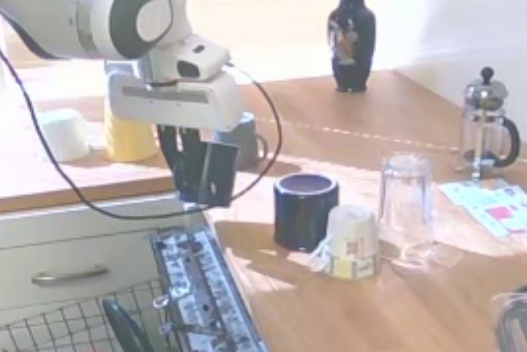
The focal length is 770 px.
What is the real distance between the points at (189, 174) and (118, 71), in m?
0.173
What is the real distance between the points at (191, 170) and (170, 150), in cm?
4.1
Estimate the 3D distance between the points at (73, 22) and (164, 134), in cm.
24.0
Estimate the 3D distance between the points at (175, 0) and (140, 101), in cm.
16.4
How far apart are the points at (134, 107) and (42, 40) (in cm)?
18.7
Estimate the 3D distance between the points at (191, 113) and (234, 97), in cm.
6.3
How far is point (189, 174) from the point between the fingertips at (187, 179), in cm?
2.6
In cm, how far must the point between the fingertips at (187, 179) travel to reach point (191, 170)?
3.2
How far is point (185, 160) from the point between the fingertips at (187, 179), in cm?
4.4
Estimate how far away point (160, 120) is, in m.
1.068
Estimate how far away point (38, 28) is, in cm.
92.0
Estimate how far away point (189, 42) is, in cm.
99.8
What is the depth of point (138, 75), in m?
1.013
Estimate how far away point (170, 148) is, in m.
1.095
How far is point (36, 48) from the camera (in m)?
0.946
